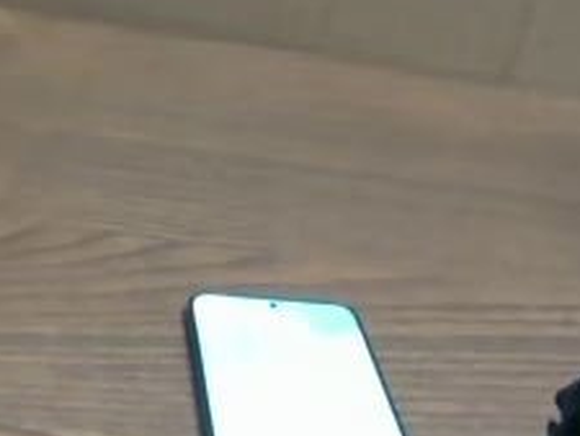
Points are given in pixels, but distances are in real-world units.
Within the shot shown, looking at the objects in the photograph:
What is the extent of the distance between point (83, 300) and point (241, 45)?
31.8cm

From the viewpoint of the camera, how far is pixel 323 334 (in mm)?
372

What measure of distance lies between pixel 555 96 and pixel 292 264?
0.346m

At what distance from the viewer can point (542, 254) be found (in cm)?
49.0

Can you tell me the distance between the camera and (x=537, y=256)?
48.6 centimetres

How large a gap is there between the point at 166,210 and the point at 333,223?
91mm

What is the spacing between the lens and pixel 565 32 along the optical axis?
2.207 ft

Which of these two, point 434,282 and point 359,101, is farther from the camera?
point 359,101

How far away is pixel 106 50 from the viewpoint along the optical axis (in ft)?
1.862

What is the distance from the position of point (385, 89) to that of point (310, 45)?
0.070 metres

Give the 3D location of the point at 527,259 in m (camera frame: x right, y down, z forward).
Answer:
(0.121, 0.020, 0.484)

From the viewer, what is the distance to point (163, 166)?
0.464 meters

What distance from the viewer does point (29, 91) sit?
49.4 centimetres

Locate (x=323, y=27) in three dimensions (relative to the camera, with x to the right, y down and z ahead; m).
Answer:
(0.024, -0.145, 0.644)

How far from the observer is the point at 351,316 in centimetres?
38.7

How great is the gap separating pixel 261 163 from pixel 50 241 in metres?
0.151

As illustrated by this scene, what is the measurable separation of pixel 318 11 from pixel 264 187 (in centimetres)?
21.5

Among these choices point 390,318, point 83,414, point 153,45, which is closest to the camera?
point 83,414

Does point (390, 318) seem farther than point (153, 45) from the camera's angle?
No

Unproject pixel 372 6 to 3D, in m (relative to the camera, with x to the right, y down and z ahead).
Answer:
(0.060, -0.158, 0.639)

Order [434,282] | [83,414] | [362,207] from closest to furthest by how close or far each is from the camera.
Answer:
[83,414] → [434,282] → [362,207]

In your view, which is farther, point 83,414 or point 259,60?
point 259,60

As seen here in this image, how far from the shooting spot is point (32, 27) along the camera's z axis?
56.6 cm
